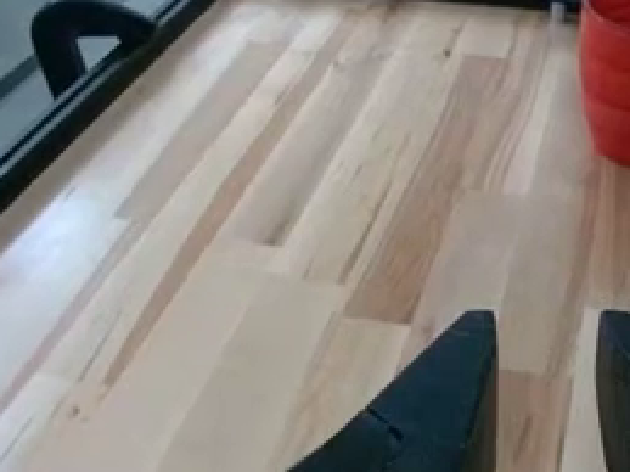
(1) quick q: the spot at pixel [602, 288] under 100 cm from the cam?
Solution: Yes
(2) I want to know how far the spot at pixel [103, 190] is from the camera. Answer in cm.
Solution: 54.5 cm
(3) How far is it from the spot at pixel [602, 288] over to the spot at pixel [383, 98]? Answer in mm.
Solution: 241 mm
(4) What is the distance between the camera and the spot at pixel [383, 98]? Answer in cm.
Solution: 58.8 cm
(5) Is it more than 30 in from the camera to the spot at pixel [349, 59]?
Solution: No
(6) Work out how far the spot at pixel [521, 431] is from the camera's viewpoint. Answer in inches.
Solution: 14.1 in
